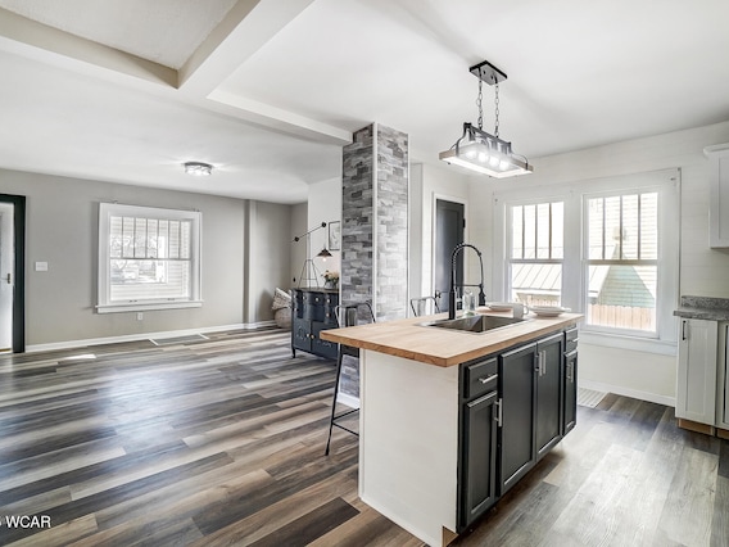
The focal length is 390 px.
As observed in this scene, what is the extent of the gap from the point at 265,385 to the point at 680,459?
11.6ft

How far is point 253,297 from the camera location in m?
7.67

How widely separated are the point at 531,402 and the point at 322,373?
284cm

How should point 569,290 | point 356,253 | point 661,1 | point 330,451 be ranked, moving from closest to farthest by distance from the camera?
point 661,1, point 330,451, point 356,253, point 569,290

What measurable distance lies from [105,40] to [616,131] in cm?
413

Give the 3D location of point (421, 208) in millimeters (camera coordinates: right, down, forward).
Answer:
(675, -768, 4614)

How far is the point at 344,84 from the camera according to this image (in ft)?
8.97

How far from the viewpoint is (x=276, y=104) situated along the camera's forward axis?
10.1 feet

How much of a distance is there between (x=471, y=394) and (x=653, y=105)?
2.93 m

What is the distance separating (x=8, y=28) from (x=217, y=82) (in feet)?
3.32

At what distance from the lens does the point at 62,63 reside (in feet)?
7.28

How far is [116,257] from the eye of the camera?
20.3ft

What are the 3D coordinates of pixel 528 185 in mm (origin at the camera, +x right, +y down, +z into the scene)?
(1962, -1055, 4673)

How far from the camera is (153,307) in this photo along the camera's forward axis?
655 centimetres

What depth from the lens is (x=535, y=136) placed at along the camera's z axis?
12.6 feet

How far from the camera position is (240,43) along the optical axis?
206cm

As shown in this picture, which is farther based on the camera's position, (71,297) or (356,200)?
(71,297)

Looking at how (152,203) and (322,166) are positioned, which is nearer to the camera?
(322,166)

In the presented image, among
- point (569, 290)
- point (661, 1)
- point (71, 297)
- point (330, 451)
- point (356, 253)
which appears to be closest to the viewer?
point (661, 1)

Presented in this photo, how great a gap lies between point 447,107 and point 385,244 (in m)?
1.24

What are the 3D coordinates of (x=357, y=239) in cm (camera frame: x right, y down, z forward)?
(-7, -31, 360)

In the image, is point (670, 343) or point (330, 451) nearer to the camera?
point (330, 451)

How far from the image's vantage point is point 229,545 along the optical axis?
182 centimetres
